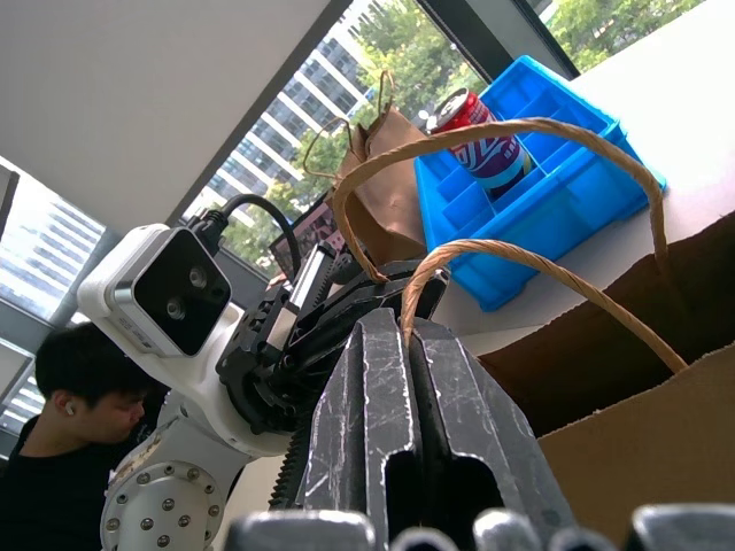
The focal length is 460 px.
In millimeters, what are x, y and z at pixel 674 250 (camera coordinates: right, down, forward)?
(125, -10, 179)

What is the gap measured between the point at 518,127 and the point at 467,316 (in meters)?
0.370

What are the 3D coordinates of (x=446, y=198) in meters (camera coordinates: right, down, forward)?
(0.106, -0.098, 0.574)

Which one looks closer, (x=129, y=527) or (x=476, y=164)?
(x=129, y=527)

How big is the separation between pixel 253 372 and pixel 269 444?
0.057 meters

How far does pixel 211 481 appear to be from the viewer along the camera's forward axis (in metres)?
0.225

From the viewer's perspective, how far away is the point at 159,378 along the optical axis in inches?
8.04

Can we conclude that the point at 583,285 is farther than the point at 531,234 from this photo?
No

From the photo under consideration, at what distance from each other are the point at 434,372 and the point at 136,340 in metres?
0.149

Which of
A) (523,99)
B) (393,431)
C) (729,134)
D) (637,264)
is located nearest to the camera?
(393,431)

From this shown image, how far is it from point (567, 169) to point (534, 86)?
8.30 inches

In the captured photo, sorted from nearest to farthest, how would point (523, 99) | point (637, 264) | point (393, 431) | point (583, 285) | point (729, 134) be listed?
point (393, 431) → point (583, 285) → point (637, 264) → point (729, 134) → point (523, 99)

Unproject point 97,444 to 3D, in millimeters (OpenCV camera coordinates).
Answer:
(-523, 335, 879)

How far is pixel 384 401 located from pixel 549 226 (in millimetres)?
373

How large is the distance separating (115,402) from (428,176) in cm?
71.8

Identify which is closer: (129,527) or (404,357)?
(404,357)

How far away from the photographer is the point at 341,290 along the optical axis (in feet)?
0.577

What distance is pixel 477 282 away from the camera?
0.431 metres

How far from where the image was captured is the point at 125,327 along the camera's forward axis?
173 millimetres

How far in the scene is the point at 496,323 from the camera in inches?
17.18

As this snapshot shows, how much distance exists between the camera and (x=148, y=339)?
0.176 meters

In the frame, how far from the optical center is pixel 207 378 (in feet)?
0.667

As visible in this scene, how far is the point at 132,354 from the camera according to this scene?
18.9 cm
